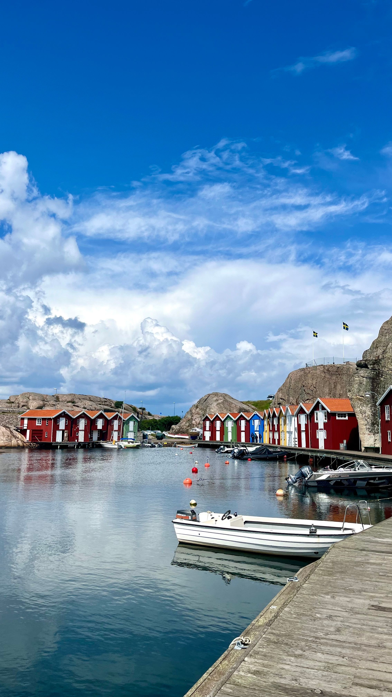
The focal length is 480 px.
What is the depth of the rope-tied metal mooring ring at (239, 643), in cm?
795.7
